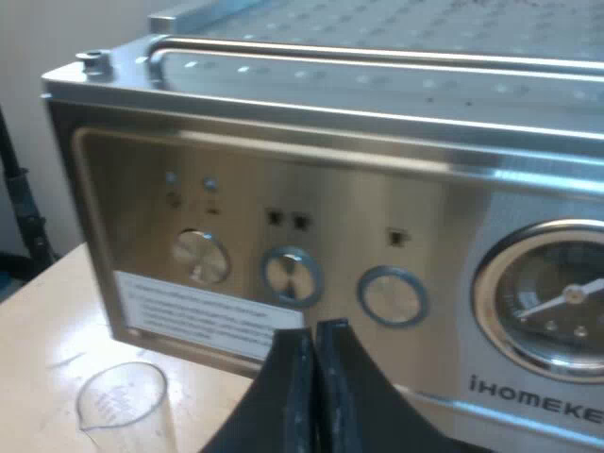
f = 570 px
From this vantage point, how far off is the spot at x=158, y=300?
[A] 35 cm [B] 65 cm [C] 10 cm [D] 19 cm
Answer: D
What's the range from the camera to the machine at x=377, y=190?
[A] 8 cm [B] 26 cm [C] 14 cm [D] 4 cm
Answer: C
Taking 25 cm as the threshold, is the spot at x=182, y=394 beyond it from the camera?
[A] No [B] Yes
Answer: B
